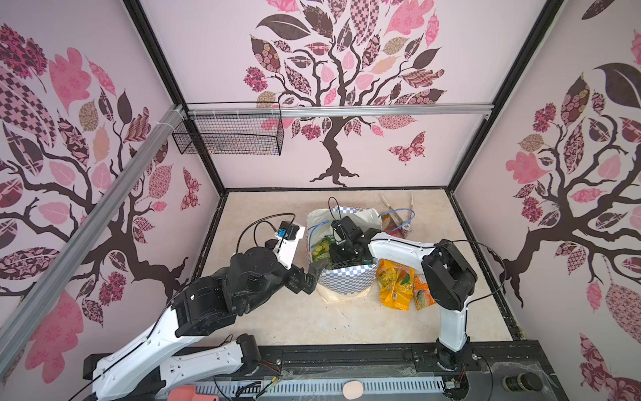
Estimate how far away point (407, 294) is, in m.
0.849
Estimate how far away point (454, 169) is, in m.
1.203
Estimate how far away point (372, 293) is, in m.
0.897
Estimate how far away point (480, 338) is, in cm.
80.4
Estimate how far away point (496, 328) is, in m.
0.820
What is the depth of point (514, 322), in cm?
87.5
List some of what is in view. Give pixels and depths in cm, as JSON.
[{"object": "black metal frame post", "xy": [158, 53], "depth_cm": 76.8}, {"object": "black wire mesh basket", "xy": [235, 126], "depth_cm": 95.7}, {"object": "black base rail", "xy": [477, 380], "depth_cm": 72.6}, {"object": "black round knob", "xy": [529, 380], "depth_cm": 63.7}]
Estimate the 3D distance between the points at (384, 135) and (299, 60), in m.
0.458
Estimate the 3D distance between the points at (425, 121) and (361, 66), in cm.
36.5
